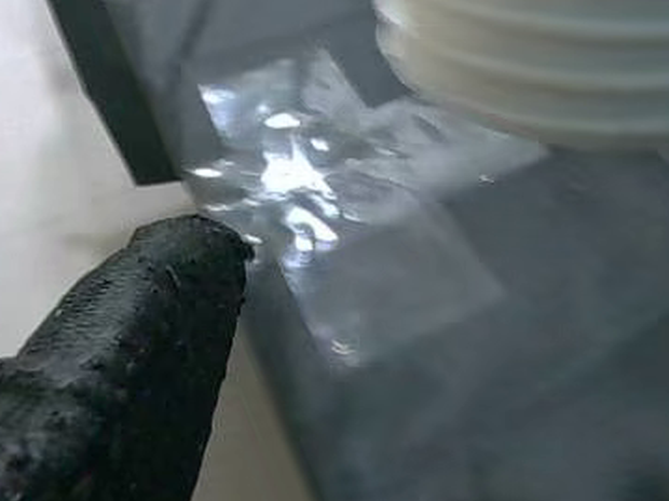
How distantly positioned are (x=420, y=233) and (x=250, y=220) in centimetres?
5.5

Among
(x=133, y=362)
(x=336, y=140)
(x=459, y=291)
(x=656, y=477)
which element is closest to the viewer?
(x=133, y=362)

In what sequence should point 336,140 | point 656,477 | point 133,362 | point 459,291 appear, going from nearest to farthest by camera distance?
point 133,362 → point 656,477 → point 459,291 → point 336,140

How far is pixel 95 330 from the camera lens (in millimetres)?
71

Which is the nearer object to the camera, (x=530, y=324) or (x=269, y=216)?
(x=530, y=324)

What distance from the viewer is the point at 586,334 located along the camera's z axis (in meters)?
0.185

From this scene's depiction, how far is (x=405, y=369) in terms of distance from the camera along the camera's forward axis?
189mm

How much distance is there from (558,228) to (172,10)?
7.96 inches

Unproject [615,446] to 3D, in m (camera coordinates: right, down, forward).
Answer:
(0.063, 0.044, 0.166)

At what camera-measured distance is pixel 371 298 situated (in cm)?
20.5

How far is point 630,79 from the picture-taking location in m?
0.088

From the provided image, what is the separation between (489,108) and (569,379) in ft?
0.333

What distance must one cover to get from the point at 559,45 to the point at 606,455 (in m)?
0.110

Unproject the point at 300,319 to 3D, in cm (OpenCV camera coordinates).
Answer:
(-0.9, 1.8, 21.0)

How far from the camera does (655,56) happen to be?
0.087 m

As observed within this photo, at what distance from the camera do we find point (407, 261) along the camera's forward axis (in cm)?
21.1

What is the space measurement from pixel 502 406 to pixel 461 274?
0.041 m

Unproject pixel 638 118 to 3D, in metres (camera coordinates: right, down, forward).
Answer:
(0.039, -0.017, 0.091)

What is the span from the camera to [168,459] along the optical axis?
0.251ft

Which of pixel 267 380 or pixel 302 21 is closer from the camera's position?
pixel 267 380

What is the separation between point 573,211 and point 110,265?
159mm

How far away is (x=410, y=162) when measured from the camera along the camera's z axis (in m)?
0.238

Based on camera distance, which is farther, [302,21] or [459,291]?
[302,21]
